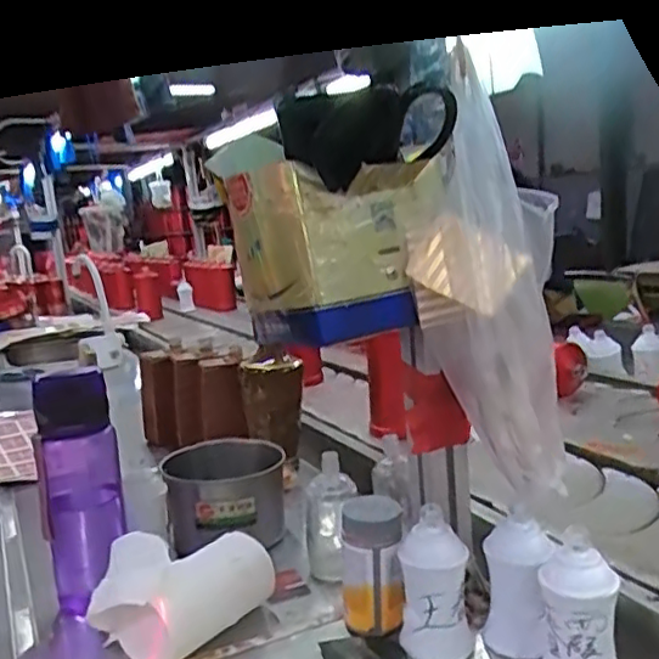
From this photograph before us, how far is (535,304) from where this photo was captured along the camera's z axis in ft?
1.674

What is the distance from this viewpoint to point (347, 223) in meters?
0.509

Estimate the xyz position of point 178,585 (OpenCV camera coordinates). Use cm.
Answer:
(-13.0, 22.0, 60.4)

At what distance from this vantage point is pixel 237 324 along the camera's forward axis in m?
2.189

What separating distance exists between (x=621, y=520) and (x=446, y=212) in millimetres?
398

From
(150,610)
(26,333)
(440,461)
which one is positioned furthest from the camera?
(26,333)

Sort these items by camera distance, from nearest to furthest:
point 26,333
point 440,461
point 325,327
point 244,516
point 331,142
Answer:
point 331,142, point 325,327, point 440,461, point 244,516, point 26,333

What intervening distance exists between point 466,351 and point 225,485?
312mm

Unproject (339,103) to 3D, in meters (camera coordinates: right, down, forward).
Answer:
(0.006, -0.139, 0.432)

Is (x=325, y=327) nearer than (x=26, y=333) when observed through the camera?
Yes

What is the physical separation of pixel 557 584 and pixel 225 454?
440 mm

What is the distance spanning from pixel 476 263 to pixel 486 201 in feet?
0.156

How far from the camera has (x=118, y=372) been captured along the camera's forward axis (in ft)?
6.141

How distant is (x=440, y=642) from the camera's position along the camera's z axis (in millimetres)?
560

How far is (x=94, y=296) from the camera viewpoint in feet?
8.754

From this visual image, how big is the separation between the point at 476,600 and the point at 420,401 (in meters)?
0.185

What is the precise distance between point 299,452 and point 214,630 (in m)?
0.436

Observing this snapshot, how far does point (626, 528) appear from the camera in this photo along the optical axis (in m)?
0.706

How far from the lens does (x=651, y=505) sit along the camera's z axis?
29.04 inches

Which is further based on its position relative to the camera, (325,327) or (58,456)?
(58,456)

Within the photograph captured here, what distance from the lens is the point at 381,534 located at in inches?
23.44

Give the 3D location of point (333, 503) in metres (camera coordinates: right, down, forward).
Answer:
(0.004, 0.172, 0.694)

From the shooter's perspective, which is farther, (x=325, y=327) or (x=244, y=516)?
(x=244, y=516)
